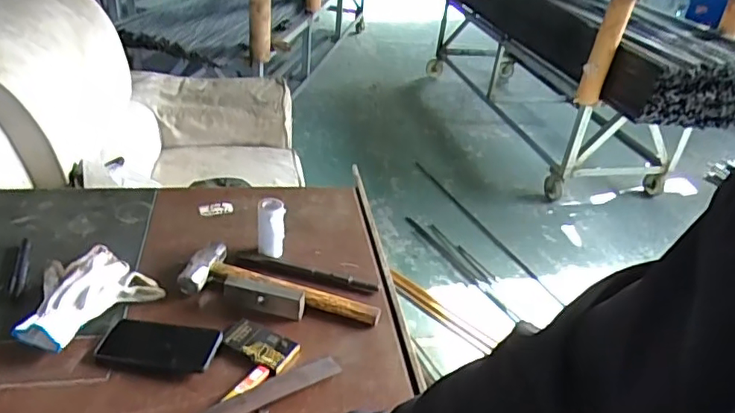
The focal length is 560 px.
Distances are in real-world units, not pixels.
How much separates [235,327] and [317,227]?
0.313 meters

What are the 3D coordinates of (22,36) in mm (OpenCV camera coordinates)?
(-869, -429, 1424)

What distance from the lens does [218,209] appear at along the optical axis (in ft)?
3.527

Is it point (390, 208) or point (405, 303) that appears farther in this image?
point (390, 208)

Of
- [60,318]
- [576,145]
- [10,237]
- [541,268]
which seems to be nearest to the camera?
[60,318]

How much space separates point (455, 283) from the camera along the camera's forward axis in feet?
6.861

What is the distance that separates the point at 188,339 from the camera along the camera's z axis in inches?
30.91

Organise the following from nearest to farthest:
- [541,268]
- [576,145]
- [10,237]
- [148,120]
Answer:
1. [10,237]
2. [148,120]
3. [541,268]
4. [576,145]

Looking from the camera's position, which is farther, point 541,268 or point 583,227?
point 583,227

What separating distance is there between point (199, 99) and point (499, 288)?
1.317 m

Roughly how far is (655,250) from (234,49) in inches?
81.15

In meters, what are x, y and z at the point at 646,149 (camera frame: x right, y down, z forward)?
(1.307, -0.267, 2.644)

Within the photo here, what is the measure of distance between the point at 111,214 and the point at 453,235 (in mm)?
1515

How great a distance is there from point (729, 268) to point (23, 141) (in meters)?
1.445

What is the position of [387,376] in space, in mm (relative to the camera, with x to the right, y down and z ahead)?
(27, 234, 778)

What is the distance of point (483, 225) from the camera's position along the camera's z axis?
93.23 inches

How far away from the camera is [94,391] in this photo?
0.719 metres

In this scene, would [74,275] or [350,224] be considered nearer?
[74,275]

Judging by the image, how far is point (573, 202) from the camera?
2611 millimetres

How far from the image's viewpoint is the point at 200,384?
0.734m

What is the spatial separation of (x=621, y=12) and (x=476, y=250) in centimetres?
102.7

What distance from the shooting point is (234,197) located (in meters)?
1.109

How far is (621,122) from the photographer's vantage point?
8.237 feet
